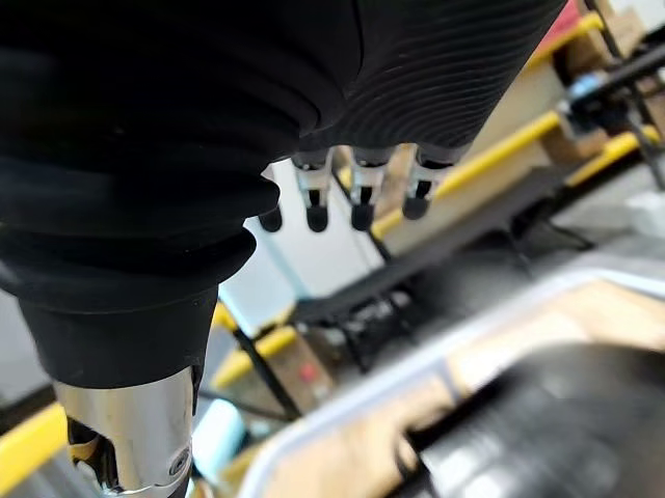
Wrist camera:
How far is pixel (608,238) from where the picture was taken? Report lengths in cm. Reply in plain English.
From the lens, pixel (608,238) is about 117.4 cm away.

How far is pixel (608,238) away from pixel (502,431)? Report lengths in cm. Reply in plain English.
Pixel (608,238) and pixel (502,431) are 133.8 cm apart.

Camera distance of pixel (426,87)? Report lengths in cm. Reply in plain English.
From the viewpoint of this photo, pixel (426,87) is 6.7 cm away.

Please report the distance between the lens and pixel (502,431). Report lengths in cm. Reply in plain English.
The distance from the camera to pixel (502,431) is 24.4 cm.

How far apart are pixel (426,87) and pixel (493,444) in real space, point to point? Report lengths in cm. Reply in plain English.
A straight line from pixel (426,87) to pixel (493,444) would be 26.9 cm long.

